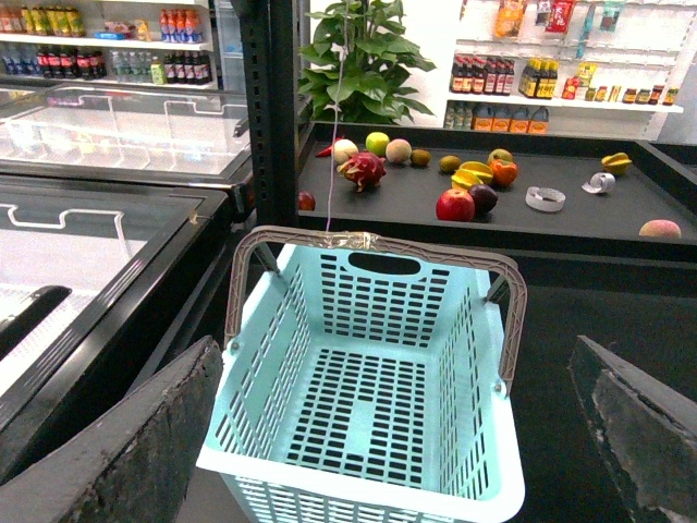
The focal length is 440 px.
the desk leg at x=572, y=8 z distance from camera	desk leg not visible
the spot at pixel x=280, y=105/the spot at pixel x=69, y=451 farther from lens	the spot at pixel x=280, y=105
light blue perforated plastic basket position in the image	x=387, y=311
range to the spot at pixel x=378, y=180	51.8 in
